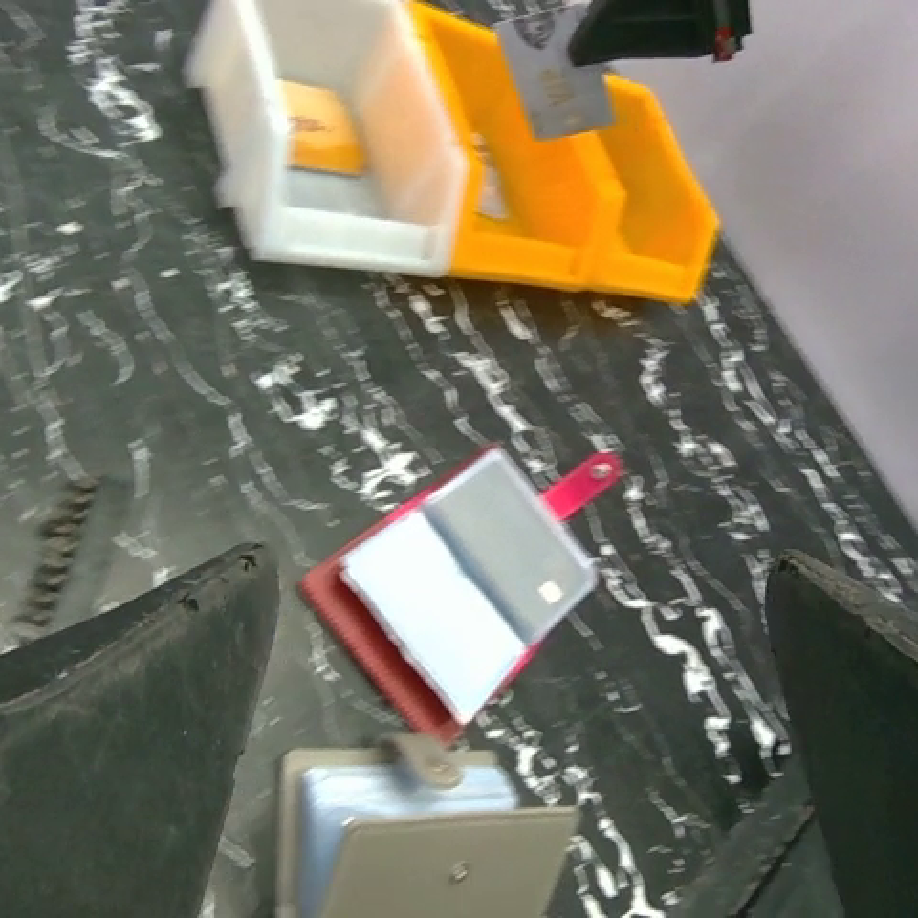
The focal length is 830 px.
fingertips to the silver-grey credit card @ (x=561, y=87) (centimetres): 40.9
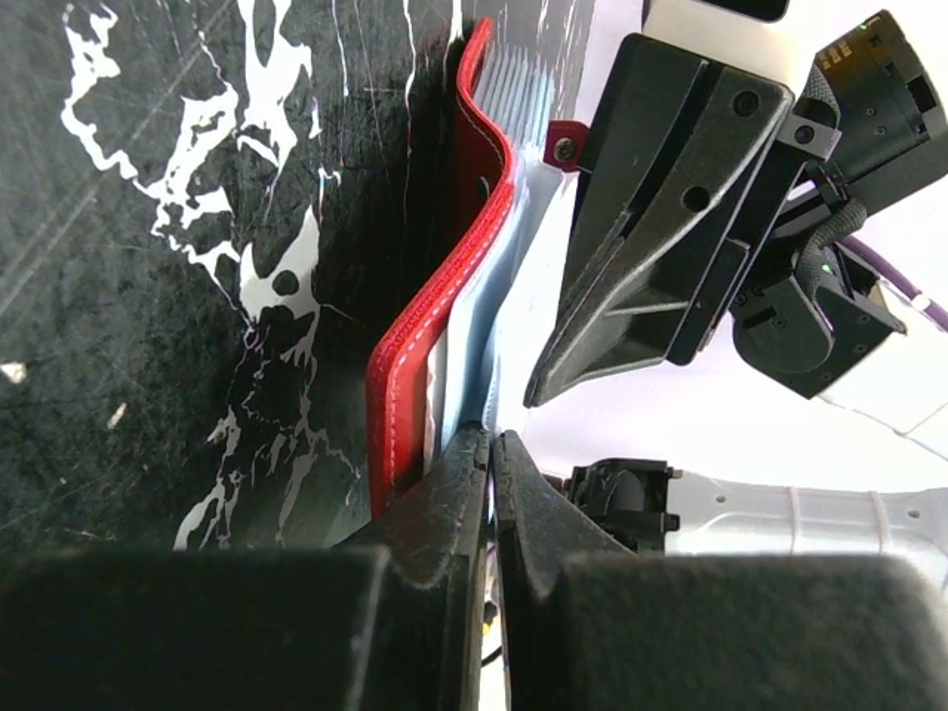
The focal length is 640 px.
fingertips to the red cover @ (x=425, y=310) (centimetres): 4.8
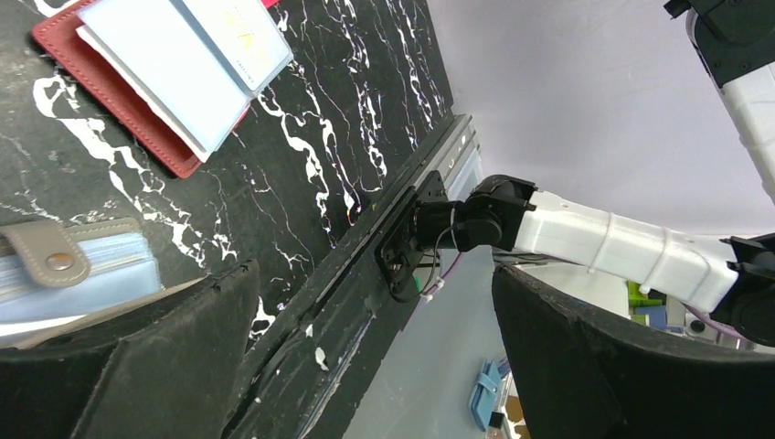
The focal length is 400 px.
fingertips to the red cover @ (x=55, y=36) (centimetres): 20.9
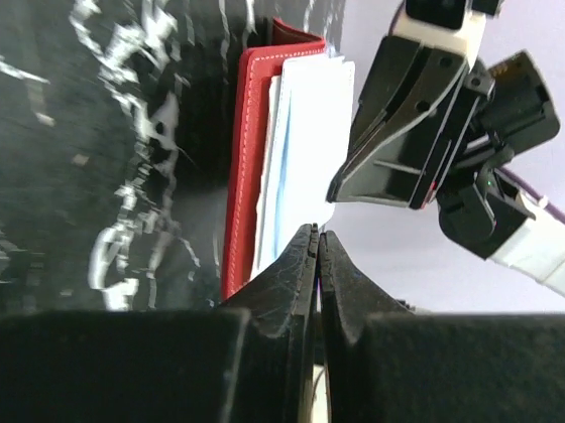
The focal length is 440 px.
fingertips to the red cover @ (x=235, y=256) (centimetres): 3.9
